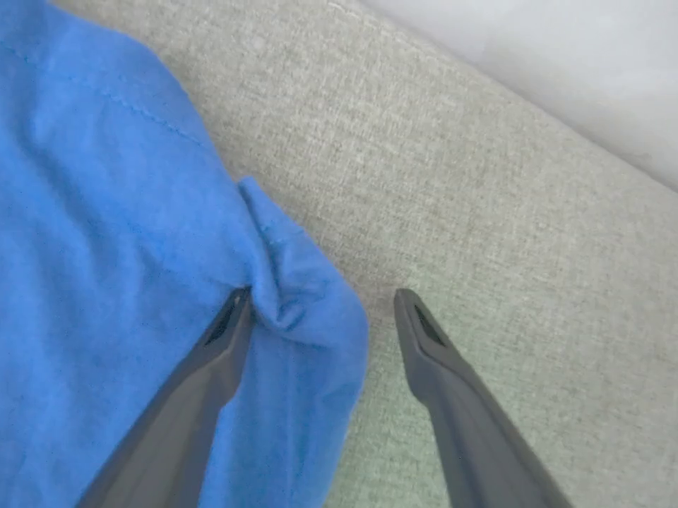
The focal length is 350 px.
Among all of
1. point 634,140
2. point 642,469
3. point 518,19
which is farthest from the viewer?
point 634,140

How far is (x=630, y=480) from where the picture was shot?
135 mm

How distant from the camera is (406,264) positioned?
0.411 ft

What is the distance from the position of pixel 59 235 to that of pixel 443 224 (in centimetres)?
12.4

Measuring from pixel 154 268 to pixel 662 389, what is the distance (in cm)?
20.5

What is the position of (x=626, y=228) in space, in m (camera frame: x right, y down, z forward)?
(0.127, -0.011, 0.154)

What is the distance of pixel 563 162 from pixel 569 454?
0.116 metres

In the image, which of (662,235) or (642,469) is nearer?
(642,469)

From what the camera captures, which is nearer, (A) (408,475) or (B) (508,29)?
(A) (408,475)

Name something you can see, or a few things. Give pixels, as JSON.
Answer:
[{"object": "shirt", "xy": [299, 310]}]

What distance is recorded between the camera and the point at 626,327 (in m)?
0.147

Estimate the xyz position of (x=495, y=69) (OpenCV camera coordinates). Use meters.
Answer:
(0.088, -0.104, 0.195)

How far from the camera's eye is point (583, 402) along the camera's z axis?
0.136 m

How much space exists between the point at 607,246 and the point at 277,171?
0.463 feet

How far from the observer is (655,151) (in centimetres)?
20.6

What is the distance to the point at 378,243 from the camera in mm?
123

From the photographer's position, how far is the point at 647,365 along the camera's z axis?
147 millimetres

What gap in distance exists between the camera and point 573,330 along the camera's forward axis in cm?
14.0
